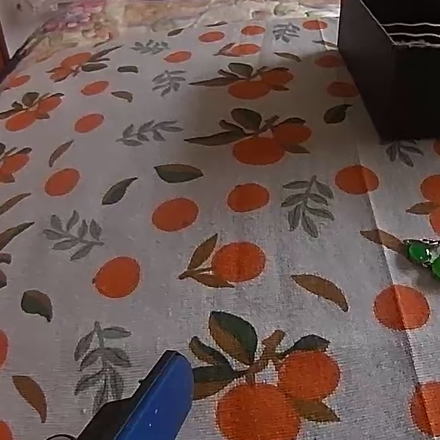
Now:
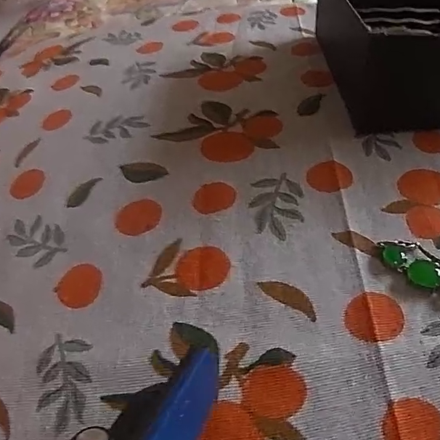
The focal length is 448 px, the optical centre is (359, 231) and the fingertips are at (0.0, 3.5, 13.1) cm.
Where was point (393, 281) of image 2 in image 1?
[419, 275]
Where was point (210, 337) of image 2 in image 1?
[247, 325]
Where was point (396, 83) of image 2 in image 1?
[419, 94]
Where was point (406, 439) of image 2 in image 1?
[433, 419]
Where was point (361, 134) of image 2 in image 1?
[386, 141]
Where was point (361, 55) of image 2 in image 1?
[387, 68]
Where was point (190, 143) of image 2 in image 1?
[222, 147]
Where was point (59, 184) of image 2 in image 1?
[94, 182]
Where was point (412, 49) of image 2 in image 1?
[433, 62]
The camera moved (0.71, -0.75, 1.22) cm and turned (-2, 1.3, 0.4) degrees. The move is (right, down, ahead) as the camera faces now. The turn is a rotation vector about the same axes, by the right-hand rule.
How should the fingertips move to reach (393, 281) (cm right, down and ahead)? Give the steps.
In image 1: (419, 275)
Lens distortion: small
Corrected for the turn = (419, 275) rotated by (2, -1.3, -0.4) degrees = (409, 259)
Shift in y = 259 − 281 = -22 px
Pixels from centre = 259 − 231 = 28 px
Depth = (focal length × move down − pixels from centre × move ahead) ÷ shift = (448 × (-0.75) − 28 × 1.22) ÷ (-22) = (-336 − 34.16) ÷ (-22) = -370.16 ÷ (-22) = 16.8 cm
Right of the camera = (x − centre x) × depth ÷ focal length = (393 − 359) × 16.8 ÷ 448 = 1.3 cm
Down from the camera = (y − centre y) × depth ÷ focal length = (281 − 231) × 16.8 ÷ 448 = 1.9 cm
Offset = (right, down, depth) − fingertips = (1.3, 1.9, 16.8) − (0.0, 3.5, 13.1) = (1.3, -1.6, 3.7) cm
Is that point where the fingertips would close? no
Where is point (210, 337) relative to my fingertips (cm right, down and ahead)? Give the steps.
In image 1: (247, 325)
Lens distortion: too large to triangulate
Estimated depth ≈ 14.3 cm
Right of the camera ≈ -5.1 cm
Down from the camera ≈ 3.6 cm
Offset = (right, down, depth) − fingertips = (-5.1, 3.6, 14.3) − (0.0, 3.5, 13.1) = (-5.1, 0.1, 1.2) cm
Is that point where the fingertips would close? no
